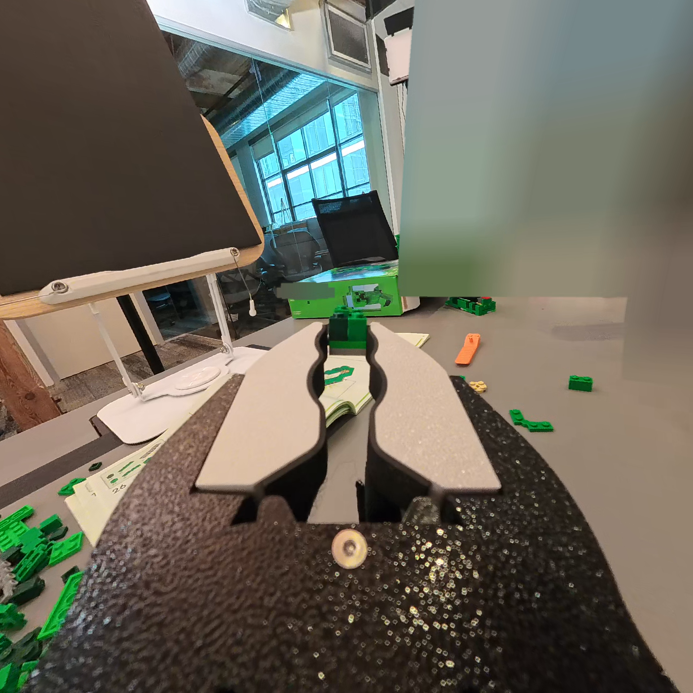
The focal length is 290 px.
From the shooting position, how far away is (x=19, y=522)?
0.23 meters

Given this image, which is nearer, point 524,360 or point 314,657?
point 314,657

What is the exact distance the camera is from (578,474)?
0.18 m

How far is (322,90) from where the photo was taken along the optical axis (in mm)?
4092

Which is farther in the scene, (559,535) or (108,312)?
(108,312)

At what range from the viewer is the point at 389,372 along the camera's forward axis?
0.10 metres

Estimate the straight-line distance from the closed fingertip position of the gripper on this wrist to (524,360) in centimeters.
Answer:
26.6

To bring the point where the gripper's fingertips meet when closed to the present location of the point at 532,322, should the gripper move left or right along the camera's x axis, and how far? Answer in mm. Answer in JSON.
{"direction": "right", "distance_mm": 260}

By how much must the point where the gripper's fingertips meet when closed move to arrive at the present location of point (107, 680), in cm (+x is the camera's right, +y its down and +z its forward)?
(-3.1, 5.1, -10.7)

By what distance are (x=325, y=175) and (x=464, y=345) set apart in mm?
5489

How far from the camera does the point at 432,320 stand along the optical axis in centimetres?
49.3

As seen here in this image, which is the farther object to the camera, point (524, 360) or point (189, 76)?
point (189, 76)

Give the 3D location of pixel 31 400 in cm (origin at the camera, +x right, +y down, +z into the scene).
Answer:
(-189.8, 32.3, 175.4)

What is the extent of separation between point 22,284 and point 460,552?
402 millimetres

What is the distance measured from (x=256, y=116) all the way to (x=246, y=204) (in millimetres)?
5408

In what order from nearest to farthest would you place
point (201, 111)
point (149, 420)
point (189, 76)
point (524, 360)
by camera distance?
point (524, 360)
point (149, 420)
point (189, 76)
point (201, 111)

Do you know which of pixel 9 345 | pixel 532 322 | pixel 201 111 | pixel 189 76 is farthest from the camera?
pixel 201 111

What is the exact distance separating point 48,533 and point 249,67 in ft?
17.25

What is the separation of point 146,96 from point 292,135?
18.620ft

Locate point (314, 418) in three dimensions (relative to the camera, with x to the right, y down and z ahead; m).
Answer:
(-0.009, 0.020, 0.079)

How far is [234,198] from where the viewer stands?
0.44 m

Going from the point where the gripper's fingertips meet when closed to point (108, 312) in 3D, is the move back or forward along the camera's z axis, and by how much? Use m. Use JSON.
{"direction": "forward", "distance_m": 2.924}

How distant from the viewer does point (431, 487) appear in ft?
0.21

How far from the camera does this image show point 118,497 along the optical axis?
0.24m

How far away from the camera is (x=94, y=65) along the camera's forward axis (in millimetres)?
343

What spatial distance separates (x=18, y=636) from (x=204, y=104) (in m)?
6.05

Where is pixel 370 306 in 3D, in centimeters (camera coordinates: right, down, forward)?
(4.6, -7.7, 55.8)
